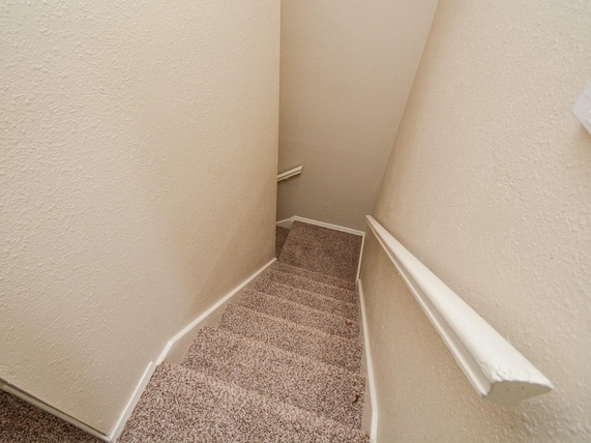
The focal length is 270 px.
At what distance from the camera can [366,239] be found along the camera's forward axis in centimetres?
262

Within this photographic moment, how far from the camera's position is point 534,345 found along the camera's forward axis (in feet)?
1.36

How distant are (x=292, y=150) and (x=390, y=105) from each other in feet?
3.66

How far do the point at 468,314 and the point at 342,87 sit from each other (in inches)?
99.2

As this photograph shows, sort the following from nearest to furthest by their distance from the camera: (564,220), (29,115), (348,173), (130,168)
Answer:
(564,220) → (29,115) → (130,168) → (348,173)

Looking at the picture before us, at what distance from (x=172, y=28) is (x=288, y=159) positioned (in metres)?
2.40

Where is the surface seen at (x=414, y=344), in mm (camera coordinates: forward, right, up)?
(829, 364, -376)

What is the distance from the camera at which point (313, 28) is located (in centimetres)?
232

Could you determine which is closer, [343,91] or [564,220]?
[564,220]

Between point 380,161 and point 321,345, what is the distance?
81.6 inches

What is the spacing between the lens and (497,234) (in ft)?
1.80

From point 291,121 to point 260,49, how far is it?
156cm

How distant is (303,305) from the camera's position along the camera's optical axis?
1.97m

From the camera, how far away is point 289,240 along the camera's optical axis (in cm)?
329

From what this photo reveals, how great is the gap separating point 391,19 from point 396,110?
0.72 meters

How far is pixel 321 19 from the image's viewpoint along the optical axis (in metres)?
2.27

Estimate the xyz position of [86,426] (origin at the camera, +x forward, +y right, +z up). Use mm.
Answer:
(790, -638, -626)

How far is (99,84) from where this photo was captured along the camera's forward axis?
0.59 meters

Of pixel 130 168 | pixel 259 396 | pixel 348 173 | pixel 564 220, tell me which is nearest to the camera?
pixel 564 220

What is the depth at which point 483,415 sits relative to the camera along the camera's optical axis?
1.60 feet

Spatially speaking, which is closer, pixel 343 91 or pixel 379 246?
pixel 379 246

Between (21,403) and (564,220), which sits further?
(21,403)

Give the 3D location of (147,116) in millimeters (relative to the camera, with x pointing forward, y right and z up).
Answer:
(751, -426, 302)
